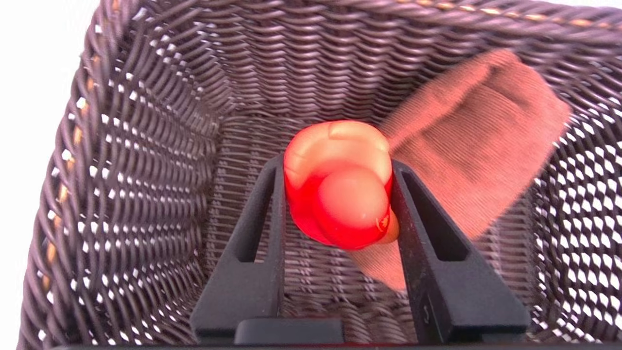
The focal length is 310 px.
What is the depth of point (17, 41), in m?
0.26
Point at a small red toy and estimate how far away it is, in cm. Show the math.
Pixel: (337, 158)
Edge pixels: (332, 121), (346, 249)
Apparent span = √((346 - 332)² + (249 - 121)²) = 129 px
Physical span ≈ 4.2 cm
Depth = focal length · physical span / apparent span = 310 · 4.2 / 129 = 10.1 cm
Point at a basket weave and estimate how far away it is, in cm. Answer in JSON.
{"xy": [208, 76], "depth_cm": 19.4}
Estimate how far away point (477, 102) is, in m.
0.16
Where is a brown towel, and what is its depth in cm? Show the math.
Pixel: (472, 131)
Edge pixels: (432, 80), (529, 183)
Apparent span = √((529 - 432)² + (183 - 80)²) = 141 px
Physical span ≈ 7.6 cm
Depth = focal length · physical span / apparent span = 310 · 7.6 / 141 = 16.7 cm
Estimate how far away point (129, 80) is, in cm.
15.2
